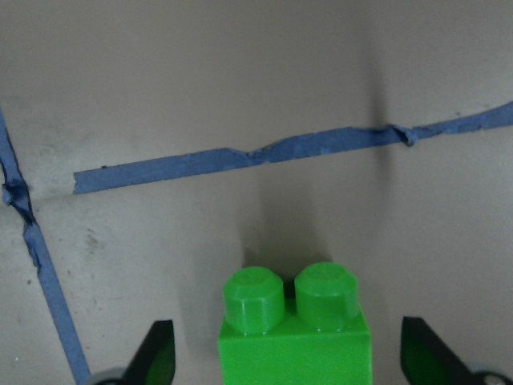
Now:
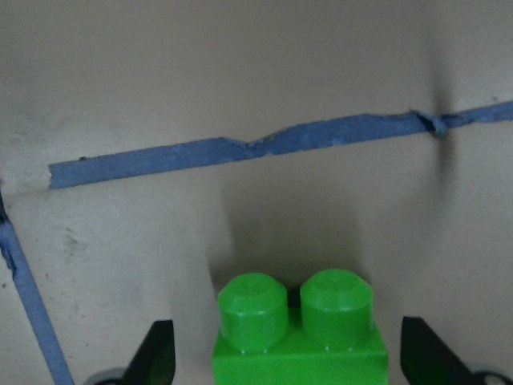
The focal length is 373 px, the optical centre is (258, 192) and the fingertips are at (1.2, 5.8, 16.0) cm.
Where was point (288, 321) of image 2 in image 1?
[284, 308]
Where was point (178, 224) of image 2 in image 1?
[187, 224]
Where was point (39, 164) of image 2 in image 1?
[65, 172]
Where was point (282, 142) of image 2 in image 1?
[278, 152]
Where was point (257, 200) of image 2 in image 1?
[256, 202]
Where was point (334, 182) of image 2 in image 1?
[323, 186]
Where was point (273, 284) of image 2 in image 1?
[271, 275]
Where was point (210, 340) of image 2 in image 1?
[215, 328]
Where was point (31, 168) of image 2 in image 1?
[58, 175]
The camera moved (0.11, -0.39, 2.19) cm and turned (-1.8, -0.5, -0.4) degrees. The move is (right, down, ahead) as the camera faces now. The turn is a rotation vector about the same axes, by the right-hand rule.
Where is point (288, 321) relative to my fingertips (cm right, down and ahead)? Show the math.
In image 1: (284, 308)
Lens distortion: small
With the camera's turn undone = (284, 308) rotated by (1.8, 0.5, 0.4) degrees = (286, 296)
Shift in y = 296 - 321 = -25 px
Pixels from centre = 296 - 192 = 104 px
Depth = (focal length * move down - pixels from centre * move ahead) / shift = (373 * (-0.39) - 104 * 2.19) / (-25) = (-145.47 - 227.76) / (-25) = -373.23 / (-25) = 14.9 cm
Right of the camera = (x - centre x) * depth / focal length = (288 - 258) * 14.9 / 373 = 1.2 cm
Down from the camera = (y - centre y) * depth / focal length = (321 - 192) * 14.9 / 373 = 5.2 cm
From the fingertips = (right, down, depth) - fingertips = (1.2, 5.2, 14.9) - (1.2, 5.8, 16.0) = (0.0, -0.6, -1.1) cm
Between the fingers? yes
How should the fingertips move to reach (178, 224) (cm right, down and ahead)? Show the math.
In image 1: (187, 224)
Lens distortion: small
With the camera's turn undone = (187, 224) rotated by (1.8, 0.5, 0.4) degrees = (190, 212)
Shift in x = 190 - 178 = 12 px
Pixels from centre = 190 - 258 = -68 px
Depth = (focal length * move right - pixels from centre * move ahead) / shift = (373 * 0.11 - (-68) * 2.19) / 12 = (41.03 - (-148.92)) / 12 = 189.95 / 12 = 15.8 cm
Right of the camera = (x - centre x) * depth / focal length = (178 - 258) * 15.8 / 373 = -3.4 cm
Down from the camera = (y - centre y) * depth / focal length = (224 - 192) * 15.8 / 373 = 1.4 cm
From the fingertips = (right, down, depth) - fingertips = (-3.4, 1.4, 15.8) - (1.2, 5.8, 16.0) = (-4.6, -4.4, -0.2) cm
Between the fingers? no
